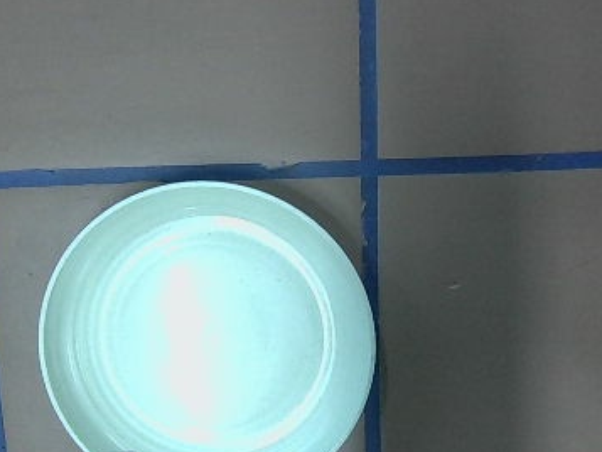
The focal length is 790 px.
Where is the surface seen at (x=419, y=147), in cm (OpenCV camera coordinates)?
(6.9, -4.6, 46.6)

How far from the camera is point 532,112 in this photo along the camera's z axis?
46.1 centimetres

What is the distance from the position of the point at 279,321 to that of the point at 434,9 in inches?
7.95

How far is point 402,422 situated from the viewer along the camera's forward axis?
1.608 ft

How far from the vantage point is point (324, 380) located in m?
0.48

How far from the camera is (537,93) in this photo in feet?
1.51

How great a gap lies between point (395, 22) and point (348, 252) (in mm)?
135

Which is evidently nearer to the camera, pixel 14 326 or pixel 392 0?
pixel 392 0

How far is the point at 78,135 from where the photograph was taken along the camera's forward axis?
47.2 centimetres

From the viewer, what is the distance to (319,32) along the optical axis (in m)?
0.46

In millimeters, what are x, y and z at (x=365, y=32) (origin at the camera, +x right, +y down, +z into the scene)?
(37, -110, 458)

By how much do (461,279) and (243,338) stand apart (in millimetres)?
137

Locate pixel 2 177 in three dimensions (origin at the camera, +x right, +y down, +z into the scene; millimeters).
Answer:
(-177, -28, 477)

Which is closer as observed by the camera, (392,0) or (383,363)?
(392,0)

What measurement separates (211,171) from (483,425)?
231 mm

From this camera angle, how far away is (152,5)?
0.46 meters

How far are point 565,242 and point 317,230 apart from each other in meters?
0.15

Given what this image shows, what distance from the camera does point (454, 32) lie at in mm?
457

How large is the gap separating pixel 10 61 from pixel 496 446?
1.230ft

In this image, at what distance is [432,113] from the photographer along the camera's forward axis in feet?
1.52
